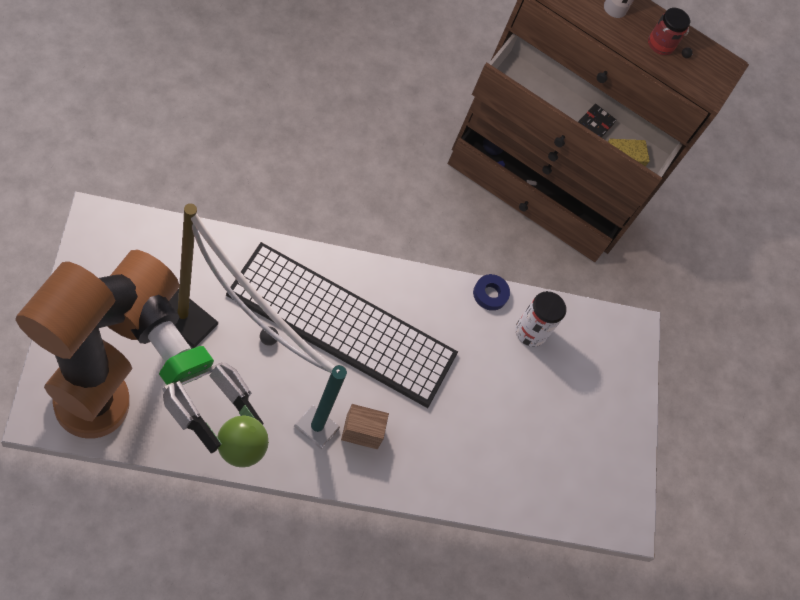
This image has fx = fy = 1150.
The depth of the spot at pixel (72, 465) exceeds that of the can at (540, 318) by 2.3 ft.
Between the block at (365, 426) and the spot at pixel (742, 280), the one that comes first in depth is the block at (365, 426).
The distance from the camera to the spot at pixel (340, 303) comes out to 7.2 ft.
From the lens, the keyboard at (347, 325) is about 7.1 ft away.
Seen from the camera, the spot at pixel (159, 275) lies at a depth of 5.9 ft.
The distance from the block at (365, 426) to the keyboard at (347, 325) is 0.7 ft.
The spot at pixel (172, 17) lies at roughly 11.3 ft from the camera.
